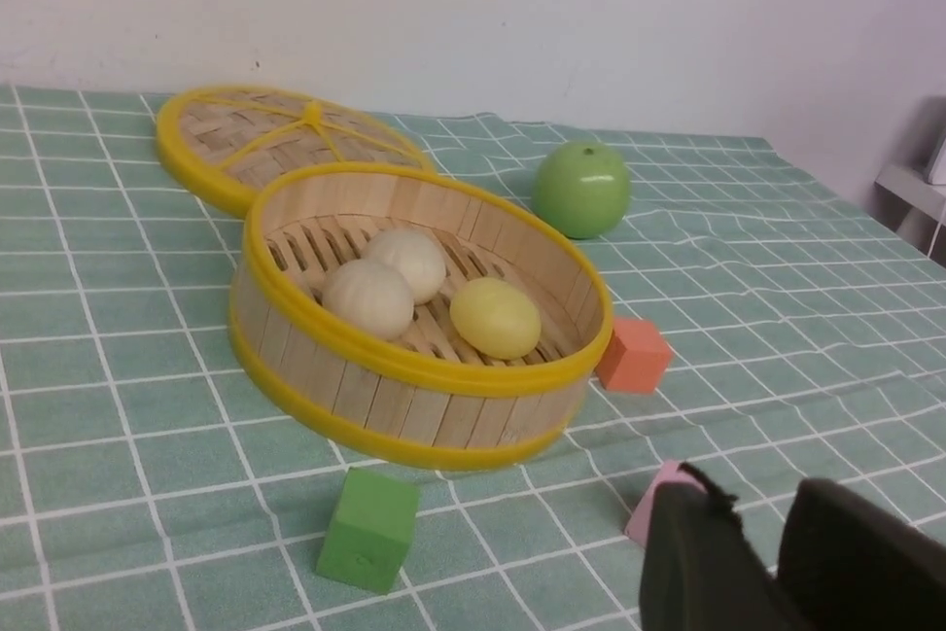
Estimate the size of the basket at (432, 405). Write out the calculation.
Actual size ≈ 19.5 cm
Opposite edges: (240, 263), (590, 373)
Size in pixels = sqrt((590 - 240)^2 + (373 - 263)^2) = 367 px
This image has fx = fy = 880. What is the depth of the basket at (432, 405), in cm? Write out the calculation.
Depth = focal length * actual size / size in pixels = 880 * 19.5 / 367 = 46.8 cm
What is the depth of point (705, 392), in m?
0.59
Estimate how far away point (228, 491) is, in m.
0.40
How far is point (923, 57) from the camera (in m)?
1.19
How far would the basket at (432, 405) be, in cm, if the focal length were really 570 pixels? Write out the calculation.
Depth = focal length * actual size / size in pixels = 570 * 19.5 / 367 = 30.3 cm
